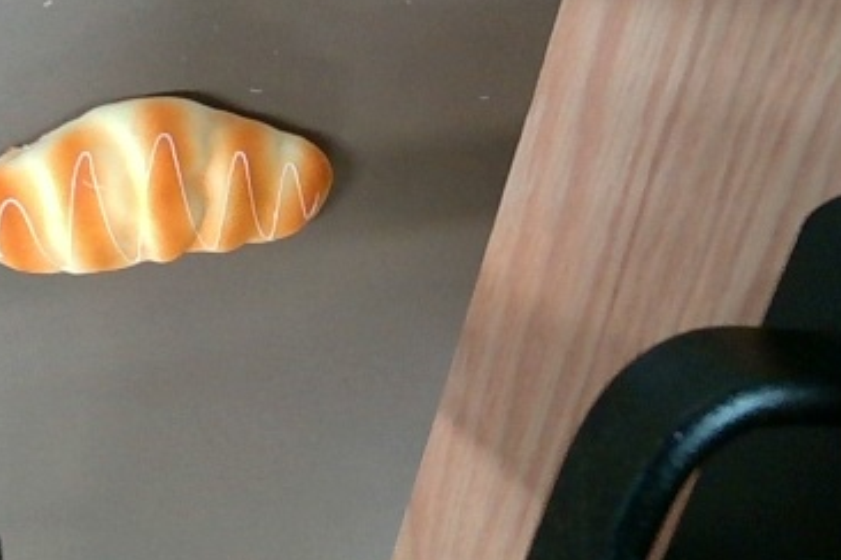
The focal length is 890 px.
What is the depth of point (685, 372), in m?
0.114
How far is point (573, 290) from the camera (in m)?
0.168
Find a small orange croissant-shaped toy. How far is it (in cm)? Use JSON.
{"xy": [148, 184], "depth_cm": 31.5}
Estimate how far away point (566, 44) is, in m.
0.177
